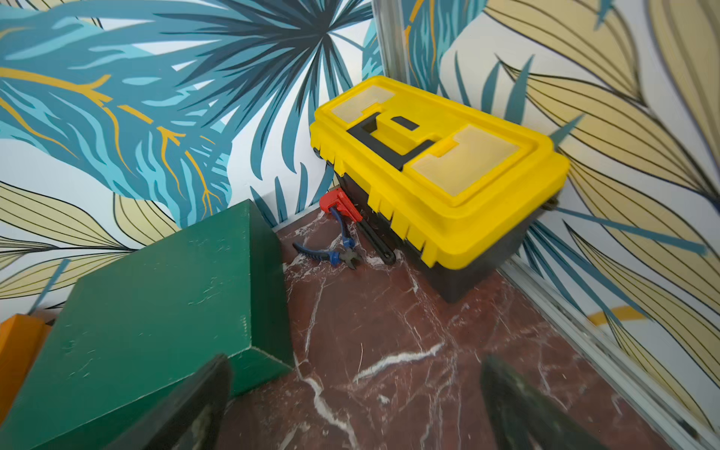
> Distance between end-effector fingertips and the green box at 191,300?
Something like 34.0 cm.
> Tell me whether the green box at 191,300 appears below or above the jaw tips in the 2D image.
The green box at 191,300 appears above the jaw tips in the 2D image.
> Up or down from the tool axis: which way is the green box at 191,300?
Move down.
